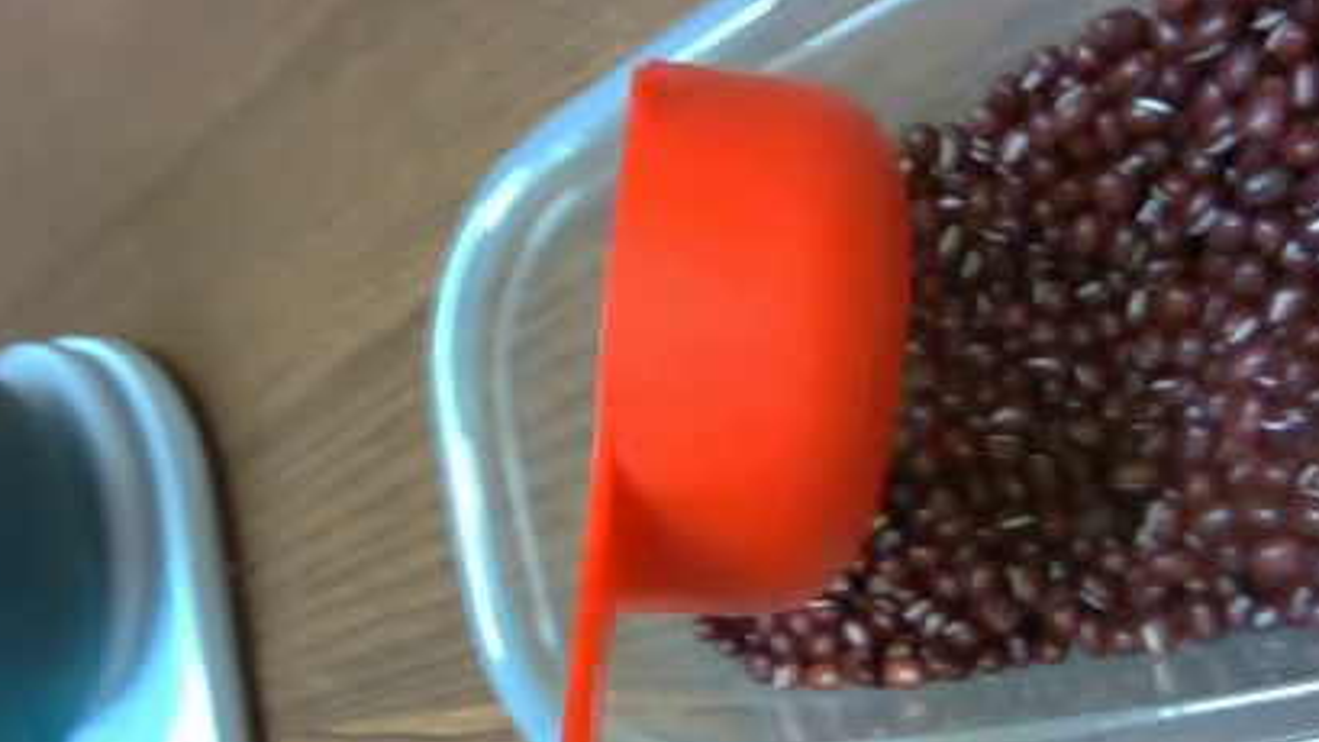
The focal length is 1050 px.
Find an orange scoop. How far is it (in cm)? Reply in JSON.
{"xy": [756, 298], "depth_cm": 9.8}
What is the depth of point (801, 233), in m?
0.099
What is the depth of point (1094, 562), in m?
0.167
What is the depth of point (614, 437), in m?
0.099
